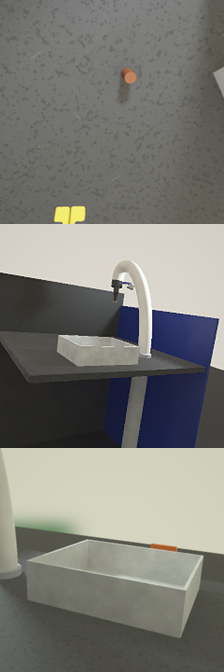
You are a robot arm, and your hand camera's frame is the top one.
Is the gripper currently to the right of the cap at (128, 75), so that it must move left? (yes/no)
no
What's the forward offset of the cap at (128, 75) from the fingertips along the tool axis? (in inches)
~10.2 in
